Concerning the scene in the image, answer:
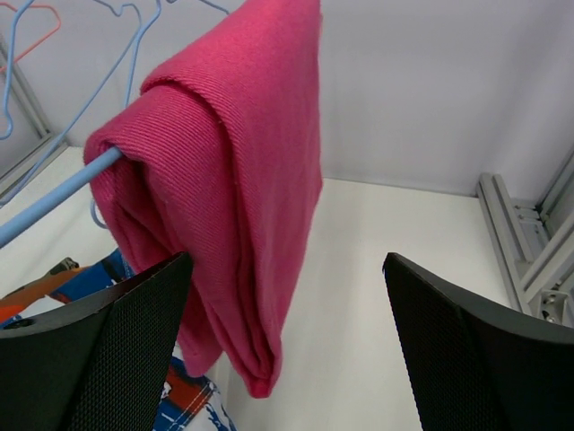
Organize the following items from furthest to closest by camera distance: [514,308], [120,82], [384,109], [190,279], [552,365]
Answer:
1. [120,82]
2. [384,109]
3. [514,308]
4. [190,279]
5. [552,365]

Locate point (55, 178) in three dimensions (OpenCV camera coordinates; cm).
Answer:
(-55.7, -9.4, 81.9)

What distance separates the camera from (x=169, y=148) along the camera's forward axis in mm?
119

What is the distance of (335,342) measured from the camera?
509 millimetres

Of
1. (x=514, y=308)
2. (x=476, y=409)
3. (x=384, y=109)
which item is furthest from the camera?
(x=384, y=109)

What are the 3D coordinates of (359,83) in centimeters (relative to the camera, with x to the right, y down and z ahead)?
(12.7, -25.0, 65.0)

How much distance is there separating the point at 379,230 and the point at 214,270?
0.554 metres

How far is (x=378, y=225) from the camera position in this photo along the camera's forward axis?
2.223ft

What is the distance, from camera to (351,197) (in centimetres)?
74.0

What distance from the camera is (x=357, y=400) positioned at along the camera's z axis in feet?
1.478

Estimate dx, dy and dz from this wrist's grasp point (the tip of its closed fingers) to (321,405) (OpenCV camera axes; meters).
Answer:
(0.040, 0.224, 0.298)

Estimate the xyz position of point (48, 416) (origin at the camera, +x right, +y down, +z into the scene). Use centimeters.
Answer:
(-4.7, 3.8, 6.7)

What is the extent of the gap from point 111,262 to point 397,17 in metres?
0.555

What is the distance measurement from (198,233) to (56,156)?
94.2 cm

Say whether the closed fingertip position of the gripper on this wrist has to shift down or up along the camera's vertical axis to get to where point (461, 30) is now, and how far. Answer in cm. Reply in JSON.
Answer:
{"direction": "up", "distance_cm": 31.7}

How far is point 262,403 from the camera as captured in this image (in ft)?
1.478

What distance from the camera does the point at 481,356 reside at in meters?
0.075

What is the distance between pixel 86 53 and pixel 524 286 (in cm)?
92.3

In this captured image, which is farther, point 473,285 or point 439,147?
point 439,147

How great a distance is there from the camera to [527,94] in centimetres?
60.1

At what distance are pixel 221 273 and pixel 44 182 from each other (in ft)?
2.792

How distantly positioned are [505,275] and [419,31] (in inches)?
16.79

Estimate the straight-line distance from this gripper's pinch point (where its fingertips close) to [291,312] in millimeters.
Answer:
417

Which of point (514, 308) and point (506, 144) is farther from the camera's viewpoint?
point (506, 144)

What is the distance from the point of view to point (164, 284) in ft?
0.392

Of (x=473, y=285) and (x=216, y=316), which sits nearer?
(x=216, y=316)

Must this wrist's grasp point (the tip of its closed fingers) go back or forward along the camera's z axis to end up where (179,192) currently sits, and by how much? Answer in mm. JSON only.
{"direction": "back", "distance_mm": 25}
